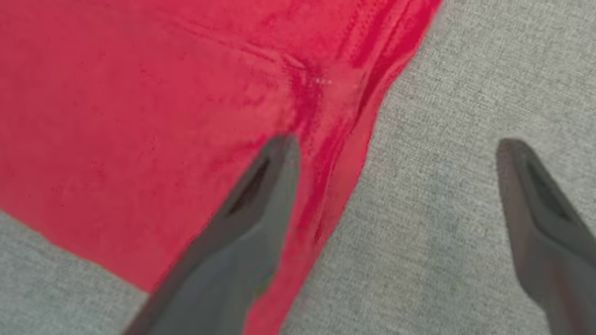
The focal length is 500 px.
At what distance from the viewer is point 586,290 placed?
68 mm

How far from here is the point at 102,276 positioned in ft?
0.630

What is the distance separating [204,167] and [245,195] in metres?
0.089

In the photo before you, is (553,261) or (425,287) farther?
(425,287)

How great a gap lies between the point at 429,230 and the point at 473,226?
16 mm

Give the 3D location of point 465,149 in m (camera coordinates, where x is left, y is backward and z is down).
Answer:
(-0.059, -0.170, -0.006)

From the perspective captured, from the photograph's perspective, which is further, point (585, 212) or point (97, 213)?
point (97, 213)

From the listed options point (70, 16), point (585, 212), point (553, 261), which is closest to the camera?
point (553, 261)

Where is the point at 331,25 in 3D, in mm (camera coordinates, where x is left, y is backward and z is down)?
(-12, -172, -50)

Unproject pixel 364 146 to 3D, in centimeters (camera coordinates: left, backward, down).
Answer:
(-2.3, -17.4, -0.7)

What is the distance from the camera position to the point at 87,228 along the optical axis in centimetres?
19.0

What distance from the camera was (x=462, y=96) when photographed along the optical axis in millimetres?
170

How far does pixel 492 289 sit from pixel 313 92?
0.302 ft

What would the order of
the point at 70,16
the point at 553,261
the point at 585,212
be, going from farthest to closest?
the point at 70,16
the point at 585,212
the point at 553,261

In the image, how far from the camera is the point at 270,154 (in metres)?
0.103

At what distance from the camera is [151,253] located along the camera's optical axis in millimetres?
186

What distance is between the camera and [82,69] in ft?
0.608

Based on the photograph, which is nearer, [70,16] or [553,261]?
[553,261]

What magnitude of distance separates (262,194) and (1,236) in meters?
0.144

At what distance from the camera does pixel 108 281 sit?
0.630 ft

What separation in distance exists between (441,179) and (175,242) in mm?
94

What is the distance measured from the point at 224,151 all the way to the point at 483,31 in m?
0.102

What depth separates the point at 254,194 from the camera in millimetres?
95
